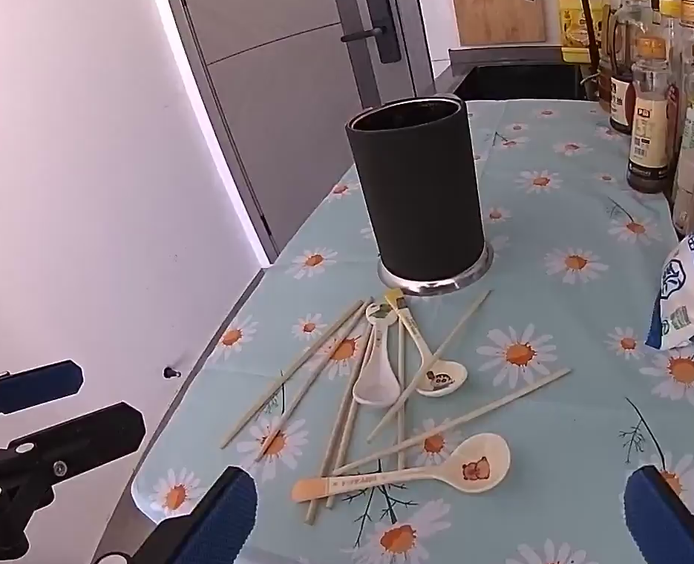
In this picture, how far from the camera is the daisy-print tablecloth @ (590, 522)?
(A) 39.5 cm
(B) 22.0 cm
B
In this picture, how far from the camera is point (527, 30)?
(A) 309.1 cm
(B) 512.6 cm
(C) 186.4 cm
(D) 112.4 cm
D
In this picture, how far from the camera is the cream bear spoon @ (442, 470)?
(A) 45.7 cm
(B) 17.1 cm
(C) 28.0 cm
C
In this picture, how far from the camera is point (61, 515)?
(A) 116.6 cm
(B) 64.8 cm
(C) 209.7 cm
A
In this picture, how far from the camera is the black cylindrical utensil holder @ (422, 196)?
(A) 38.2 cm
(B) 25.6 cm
A
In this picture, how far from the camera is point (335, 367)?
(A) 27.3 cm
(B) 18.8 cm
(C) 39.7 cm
C
